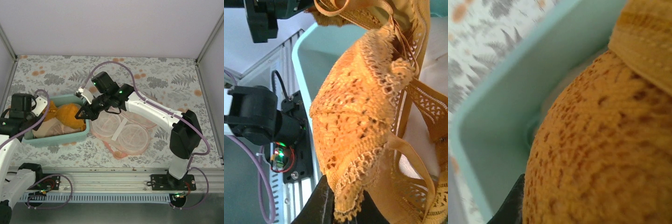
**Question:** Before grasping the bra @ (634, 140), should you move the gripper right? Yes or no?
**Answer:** Yes.

